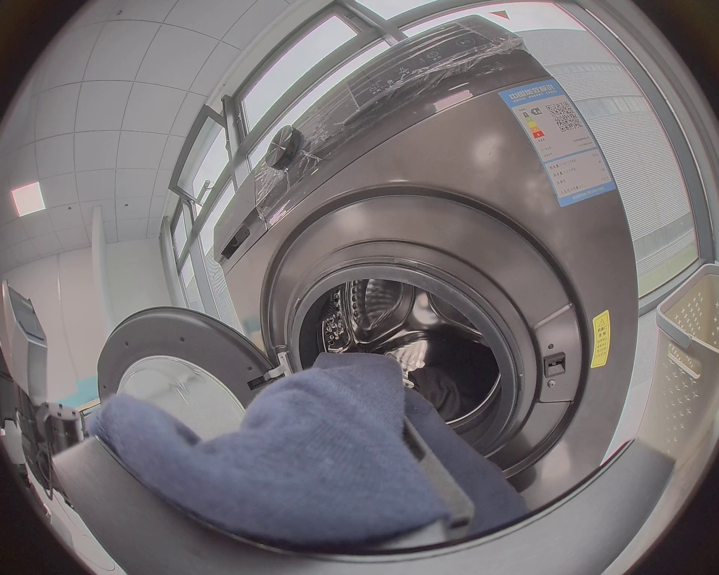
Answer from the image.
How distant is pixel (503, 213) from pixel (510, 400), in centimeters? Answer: Looks like 18.1 cm.
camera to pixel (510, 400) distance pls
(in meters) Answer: The camera is 0.151 m from pixel (510, 400).
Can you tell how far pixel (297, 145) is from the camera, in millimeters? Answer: Roughly 201 mm.
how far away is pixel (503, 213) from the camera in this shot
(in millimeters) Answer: 129 mm.
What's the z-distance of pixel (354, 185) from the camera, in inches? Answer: Around 7.3 in.
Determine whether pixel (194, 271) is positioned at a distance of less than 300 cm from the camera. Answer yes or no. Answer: Yes.
